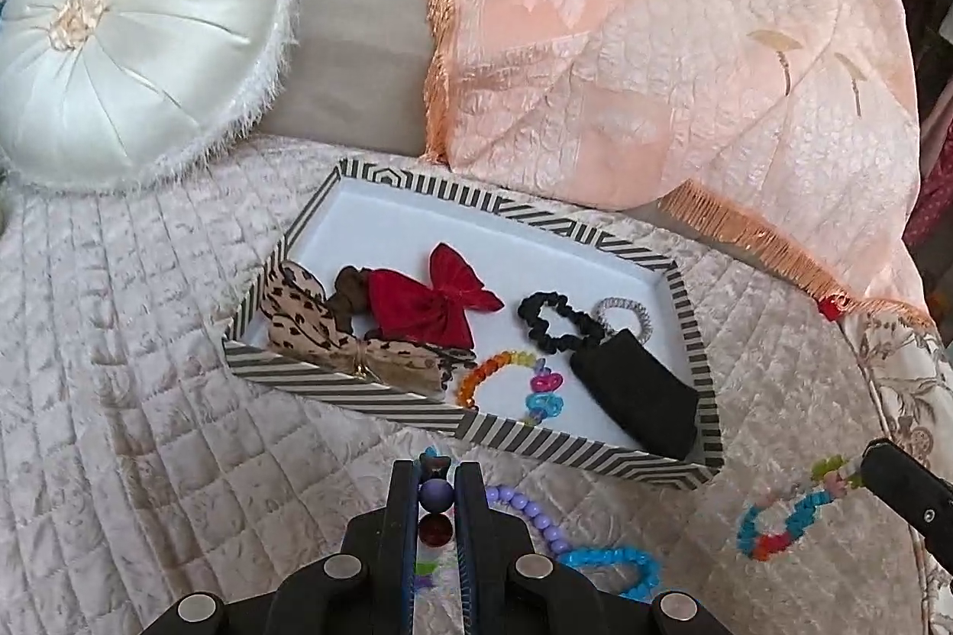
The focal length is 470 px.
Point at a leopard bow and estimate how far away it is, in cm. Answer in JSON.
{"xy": [305, 330], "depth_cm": 27.4}
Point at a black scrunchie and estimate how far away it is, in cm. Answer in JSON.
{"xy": [592, 333], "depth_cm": 34.7}
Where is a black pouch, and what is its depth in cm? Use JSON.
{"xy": [627, 381], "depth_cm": 30.9}
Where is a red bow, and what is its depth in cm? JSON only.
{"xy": [415, 312], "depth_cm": 30.5}
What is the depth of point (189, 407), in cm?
26.3
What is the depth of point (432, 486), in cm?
11.8
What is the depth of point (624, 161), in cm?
45.1
